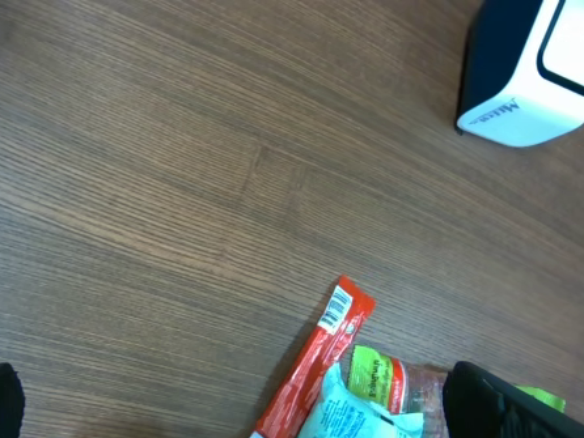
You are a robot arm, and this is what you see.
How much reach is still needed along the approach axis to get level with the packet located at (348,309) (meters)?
Roughly 0.182 m.
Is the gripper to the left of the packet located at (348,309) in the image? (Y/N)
Y
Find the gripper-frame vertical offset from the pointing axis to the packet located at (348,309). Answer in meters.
Down by 0.110 m.
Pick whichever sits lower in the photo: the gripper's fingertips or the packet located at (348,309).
The gripper's fingertips.
